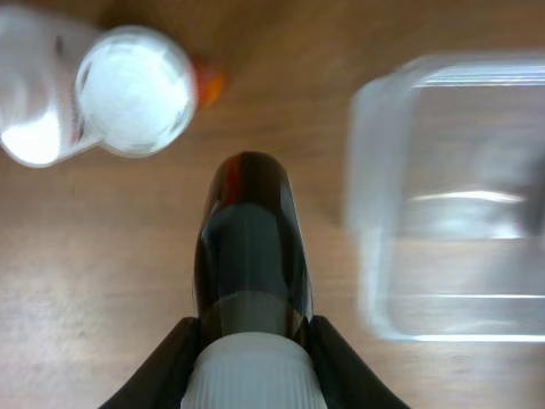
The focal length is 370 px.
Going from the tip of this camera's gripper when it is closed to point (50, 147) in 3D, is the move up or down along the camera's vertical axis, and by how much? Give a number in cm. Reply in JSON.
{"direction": "up", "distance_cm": 5.8}

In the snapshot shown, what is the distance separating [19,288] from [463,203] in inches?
13.56

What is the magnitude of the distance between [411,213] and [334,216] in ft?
0.182

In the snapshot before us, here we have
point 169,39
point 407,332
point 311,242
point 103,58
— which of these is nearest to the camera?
point 103,58

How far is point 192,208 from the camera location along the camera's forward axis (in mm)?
265

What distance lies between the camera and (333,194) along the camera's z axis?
26.4cm

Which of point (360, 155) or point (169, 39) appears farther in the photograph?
point (360, 155)

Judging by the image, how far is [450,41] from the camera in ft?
0.763

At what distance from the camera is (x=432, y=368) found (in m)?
0.320

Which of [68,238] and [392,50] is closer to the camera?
[392,50]

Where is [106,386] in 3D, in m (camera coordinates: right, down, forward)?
(-0.147, 0.161, 0.318)

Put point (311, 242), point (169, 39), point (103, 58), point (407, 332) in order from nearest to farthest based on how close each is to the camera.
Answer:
point (103, 58) → point (169, 39) → point (311, 242) → point (407, 332)

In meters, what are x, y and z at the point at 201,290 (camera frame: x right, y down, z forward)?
(-0.019, 0.023, 0.098)

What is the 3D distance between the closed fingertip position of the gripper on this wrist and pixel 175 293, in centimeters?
20.9

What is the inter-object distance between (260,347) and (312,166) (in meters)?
0.191

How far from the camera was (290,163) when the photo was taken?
25.6 centimetres

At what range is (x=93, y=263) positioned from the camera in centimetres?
27.7

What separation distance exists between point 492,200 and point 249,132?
17.9 centimetres

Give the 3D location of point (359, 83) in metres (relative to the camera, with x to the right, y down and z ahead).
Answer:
(0.056, -0.078, 0.239)

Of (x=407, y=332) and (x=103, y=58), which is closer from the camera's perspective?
(x=103, y=58)

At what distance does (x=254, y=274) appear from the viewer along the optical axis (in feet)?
0.310

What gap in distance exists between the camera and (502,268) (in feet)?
0.943

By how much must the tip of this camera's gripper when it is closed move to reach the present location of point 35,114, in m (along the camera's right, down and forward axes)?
(-0.086, -0.069, 0.042)

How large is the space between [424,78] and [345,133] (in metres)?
0.059

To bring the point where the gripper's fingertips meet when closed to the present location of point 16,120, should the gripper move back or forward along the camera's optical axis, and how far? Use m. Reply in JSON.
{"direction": "forward", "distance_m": 0.034}

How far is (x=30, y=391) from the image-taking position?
0.318 metres
